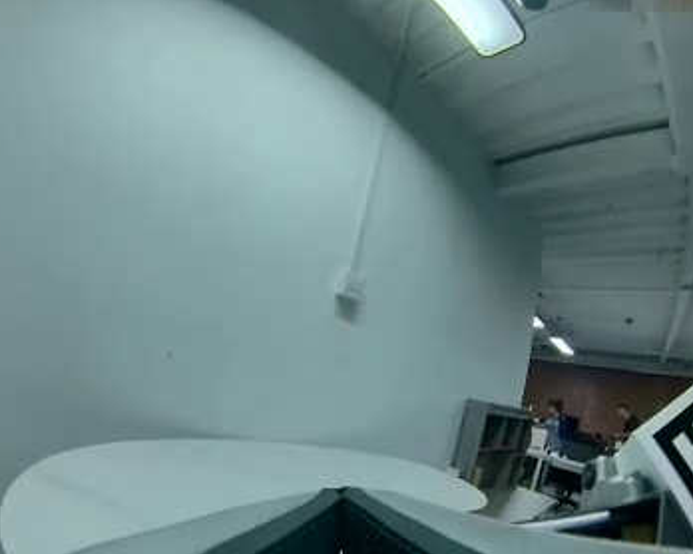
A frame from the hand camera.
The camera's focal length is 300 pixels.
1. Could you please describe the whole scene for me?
A large pale wall fills most of the view, with a white rounded surface in front of it and a dark gripper at the bottom edge. To the right, an open room stretches back beneath a white ceiling, with a grey shelving unit, desks and a couple of people in the background. Part of a black-and-white patterned panel shows at the right edge.
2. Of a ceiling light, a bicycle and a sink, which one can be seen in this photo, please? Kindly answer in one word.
Light
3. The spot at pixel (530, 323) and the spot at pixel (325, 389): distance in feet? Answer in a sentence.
That's roughly 6.3 feet.
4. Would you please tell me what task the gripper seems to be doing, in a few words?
No clear task; the gripper appears empty.
